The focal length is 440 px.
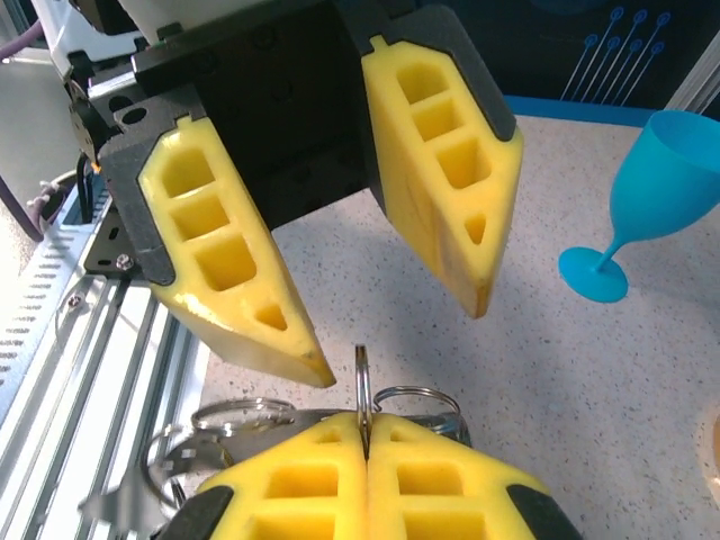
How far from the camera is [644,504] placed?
31.9 centimetres

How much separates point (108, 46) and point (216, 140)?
289mm

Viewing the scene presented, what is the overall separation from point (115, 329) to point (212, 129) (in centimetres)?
31.0

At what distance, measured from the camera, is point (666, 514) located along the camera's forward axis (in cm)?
31.7

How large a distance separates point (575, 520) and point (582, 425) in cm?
7.4

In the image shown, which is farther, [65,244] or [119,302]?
[65,244]

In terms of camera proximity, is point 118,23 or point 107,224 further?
point 107,224

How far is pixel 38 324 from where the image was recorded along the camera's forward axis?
346 millimetres

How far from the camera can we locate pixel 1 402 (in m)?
0.31

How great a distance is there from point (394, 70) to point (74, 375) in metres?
0.34

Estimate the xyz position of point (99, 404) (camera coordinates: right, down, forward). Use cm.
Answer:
(-18.9, 9.4, 31.5)

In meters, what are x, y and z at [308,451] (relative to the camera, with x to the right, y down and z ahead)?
(-0.009, 0.030, 0.074)

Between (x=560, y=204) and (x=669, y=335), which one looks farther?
(x=560, y=204)

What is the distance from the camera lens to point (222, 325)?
0.09 m

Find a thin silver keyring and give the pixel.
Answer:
(362,377)

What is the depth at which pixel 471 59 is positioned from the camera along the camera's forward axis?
10.4 cm

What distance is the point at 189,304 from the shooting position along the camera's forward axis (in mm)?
87

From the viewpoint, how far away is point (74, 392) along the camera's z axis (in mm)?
317
